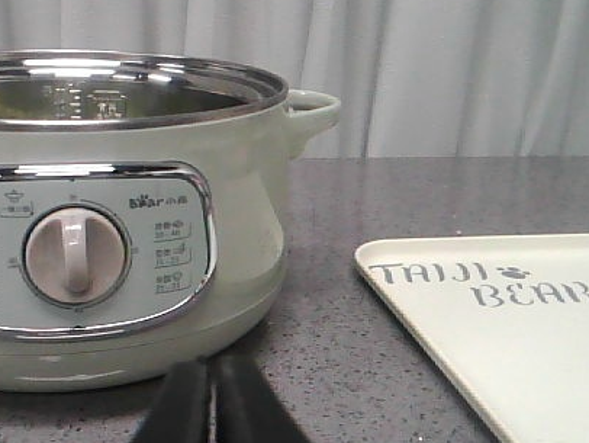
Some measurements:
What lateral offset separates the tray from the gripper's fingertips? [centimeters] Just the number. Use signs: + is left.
-20.1
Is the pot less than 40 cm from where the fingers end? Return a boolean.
true
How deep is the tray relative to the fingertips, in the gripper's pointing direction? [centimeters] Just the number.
25.0
